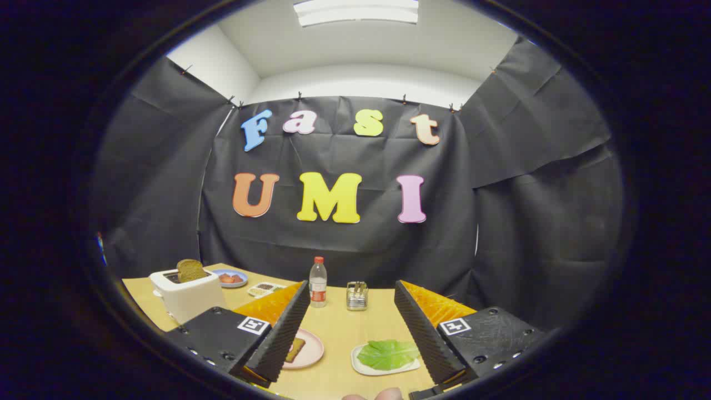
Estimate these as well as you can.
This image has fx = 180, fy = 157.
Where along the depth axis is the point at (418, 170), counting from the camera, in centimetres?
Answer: 99.6 cm
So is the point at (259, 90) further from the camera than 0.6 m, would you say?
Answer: yes
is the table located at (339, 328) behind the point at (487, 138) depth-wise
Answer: no
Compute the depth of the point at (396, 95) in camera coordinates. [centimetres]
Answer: 114.8 cm
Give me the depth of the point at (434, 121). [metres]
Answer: 1.062 m
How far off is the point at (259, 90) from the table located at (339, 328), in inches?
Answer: 83.6 in
